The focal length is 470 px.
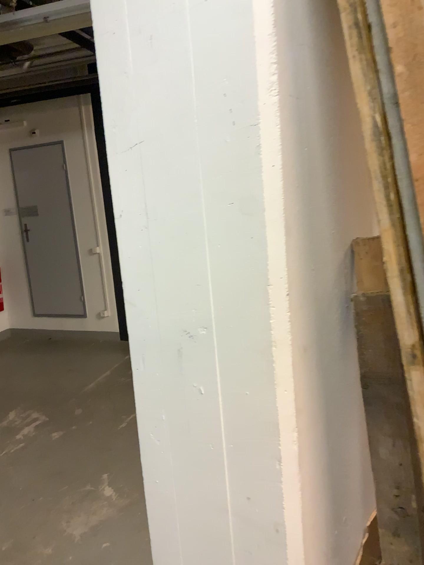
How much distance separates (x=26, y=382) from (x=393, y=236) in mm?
4501

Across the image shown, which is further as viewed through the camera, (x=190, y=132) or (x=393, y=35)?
(x=190, y=132)

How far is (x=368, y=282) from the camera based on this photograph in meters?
0.91

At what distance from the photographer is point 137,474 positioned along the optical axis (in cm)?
279

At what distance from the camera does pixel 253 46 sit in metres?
0.70

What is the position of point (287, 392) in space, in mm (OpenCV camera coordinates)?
(126, 194, 783)

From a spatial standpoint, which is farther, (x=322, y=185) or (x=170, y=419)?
(x=170, y=419)

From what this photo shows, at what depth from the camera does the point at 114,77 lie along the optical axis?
90cm

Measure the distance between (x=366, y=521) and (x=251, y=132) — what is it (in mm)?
899

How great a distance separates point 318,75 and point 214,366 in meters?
0.55

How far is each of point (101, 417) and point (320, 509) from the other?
118 inches

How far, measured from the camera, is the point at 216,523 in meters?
0.93

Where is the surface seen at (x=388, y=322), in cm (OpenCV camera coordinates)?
(33, 8, 87)

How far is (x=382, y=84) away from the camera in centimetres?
61

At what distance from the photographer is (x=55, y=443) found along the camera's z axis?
3264mm

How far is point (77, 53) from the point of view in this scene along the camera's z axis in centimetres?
378

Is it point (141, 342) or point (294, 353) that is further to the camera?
point (141, 342)

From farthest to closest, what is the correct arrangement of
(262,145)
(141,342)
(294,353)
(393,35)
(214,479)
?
(141,342)
(214,479)
(294,353)
(262,145)
(393,35)

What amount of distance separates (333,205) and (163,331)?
0.40 m

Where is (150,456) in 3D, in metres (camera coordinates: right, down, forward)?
(-0.13, 0.39, 1.02)

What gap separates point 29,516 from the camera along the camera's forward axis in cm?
250

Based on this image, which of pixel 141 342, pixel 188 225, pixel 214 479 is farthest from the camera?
pixel 141 342

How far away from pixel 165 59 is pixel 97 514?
2369 mm
